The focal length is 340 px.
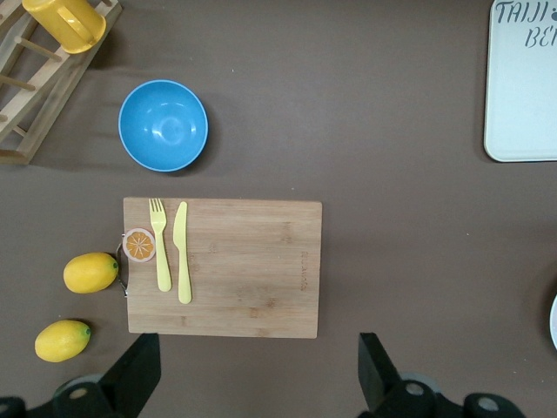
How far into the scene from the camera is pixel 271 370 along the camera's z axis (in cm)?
60.4

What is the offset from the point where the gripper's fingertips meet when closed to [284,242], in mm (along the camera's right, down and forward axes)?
(15, -13, 399)

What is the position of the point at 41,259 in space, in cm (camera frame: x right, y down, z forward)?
(-41.9, 8.1, 58.4)

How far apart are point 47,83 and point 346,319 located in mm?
600

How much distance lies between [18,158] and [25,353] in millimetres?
350

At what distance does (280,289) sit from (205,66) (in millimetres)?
387

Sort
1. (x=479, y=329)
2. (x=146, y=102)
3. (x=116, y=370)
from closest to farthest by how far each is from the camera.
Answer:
(x=116, y=370) → (x=146, y=102) → (x=479, y=329)

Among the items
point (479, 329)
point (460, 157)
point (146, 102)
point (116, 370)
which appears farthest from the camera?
point (479, 329)

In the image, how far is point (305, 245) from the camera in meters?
0.56

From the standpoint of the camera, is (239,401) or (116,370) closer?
(116,370)

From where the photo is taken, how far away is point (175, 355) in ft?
1.98

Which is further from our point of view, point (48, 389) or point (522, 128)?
point (48, 389)

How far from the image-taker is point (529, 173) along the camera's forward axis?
557 mm

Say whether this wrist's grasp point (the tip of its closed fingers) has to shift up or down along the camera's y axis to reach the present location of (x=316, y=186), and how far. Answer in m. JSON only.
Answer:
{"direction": "up", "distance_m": 0.106}

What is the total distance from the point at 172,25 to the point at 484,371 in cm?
79.7

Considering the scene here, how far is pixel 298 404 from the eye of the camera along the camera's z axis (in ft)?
2.01

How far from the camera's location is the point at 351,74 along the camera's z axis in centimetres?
54.1

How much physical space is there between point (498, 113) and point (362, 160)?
232mm

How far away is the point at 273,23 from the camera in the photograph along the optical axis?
533 millimetres

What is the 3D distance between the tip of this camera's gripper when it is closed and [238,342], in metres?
0.47

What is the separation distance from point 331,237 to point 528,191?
0.34 metres

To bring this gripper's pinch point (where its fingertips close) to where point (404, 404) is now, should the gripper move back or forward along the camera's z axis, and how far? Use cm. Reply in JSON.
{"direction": "back", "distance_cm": 6.8}

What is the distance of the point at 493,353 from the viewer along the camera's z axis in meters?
0.60

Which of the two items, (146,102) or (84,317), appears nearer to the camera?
(146,102)

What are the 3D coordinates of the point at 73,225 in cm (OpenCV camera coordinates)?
(-35.7, 2.1, 57.5)

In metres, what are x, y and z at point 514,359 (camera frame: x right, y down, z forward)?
(0.417, 0.261, 0.596)

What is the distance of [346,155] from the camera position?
55.7 cm
